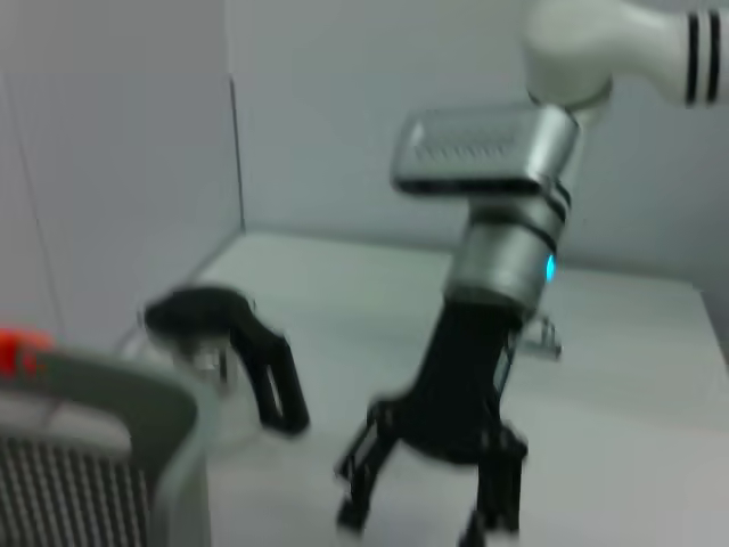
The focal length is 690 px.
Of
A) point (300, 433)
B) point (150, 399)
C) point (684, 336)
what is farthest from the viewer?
point (684, 336)

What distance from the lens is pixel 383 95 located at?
2.777 feet

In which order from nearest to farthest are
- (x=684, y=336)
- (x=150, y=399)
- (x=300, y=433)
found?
(x=150, y=399) → (x=300, y=433) → (x=684, y=336)

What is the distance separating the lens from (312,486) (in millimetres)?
543

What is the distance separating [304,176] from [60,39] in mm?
396

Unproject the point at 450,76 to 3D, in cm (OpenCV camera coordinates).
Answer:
(11.1, -23.7, 82.2)

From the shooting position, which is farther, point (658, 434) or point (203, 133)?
point (203, 133)

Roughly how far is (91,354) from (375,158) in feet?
1.911

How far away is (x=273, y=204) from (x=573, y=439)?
517 mm

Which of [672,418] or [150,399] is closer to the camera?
[150,399]

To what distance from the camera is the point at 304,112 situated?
0.873m

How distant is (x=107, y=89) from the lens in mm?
630

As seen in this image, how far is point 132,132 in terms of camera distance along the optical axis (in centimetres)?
67.6

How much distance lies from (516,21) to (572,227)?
0.261 metres

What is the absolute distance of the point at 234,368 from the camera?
21.89 inches

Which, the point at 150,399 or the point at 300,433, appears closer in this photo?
the point at 150,399

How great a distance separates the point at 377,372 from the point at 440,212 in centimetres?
30.4

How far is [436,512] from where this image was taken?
0.521 meters

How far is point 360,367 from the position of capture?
2.242 ft

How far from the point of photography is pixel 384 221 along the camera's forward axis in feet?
3.045

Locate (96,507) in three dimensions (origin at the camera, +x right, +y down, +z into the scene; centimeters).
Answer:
(-14.9, 13.2, 40.4)

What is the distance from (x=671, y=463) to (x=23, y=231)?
0.549 metres

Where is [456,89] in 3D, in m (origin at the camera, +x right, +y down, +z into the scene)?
(0.119, -0.224, 0.828)
